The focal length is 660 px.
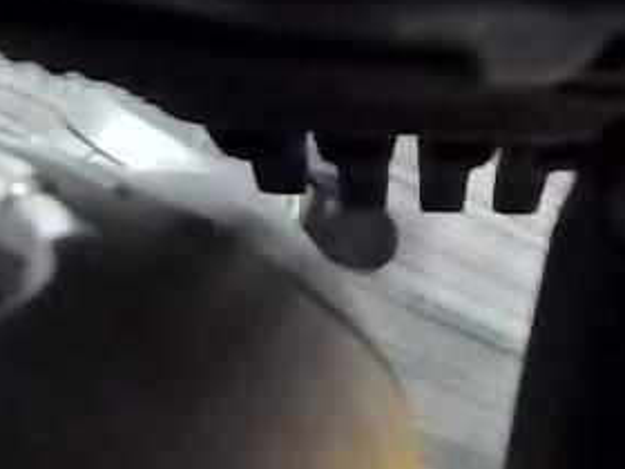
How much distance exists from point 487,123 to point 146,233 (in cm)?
7.7

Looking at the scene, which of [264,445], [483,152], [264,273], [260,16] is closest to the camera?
[260,16]

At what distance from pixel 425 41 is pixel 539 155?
5.7 cm

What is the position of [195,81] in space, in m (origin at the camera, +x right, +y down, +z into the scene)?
(-0.012, -0.016, 0.073)

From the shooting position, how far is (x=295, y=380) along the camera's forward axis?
11.5 centimetres

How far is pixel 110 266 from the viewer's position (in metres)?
0.11

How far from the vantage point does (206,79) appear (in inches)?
2.84

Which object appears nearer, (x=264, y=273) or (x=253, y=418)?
(x=253, y=418)

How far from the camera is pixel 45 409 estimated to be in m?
0.07

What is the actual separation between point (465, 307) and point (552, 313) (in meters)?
0.62

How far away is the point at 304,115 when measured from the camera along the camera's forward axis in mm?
81

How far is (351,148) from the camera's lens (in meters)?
0.12

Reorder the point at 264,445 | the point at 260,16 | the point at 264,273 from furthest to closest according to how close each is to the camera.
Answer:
1. the point at 264,273
2. the point at 264,445
3. the point at 260,16

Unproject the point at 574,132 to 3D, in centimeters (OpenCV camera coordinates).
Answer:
(3.0, -1.2, 7.3)

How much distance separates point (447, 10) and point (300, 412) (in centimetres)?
6.9

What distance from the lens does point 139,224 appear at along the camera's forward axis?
138mm

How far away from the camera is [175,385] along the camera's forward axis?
89 millimetres

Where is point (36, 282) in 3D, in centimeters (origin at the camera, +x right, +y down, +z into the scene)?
(-3.5, 0.6, 9.4)

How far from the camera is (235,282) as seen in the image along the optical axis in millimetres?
140

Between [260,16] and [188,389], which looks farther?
[188,389]

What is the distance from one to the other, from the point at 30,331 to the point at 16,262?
0.075 ft

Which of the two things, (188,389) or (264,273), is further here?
(264,273)

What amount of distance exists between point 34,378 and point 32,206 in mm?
51
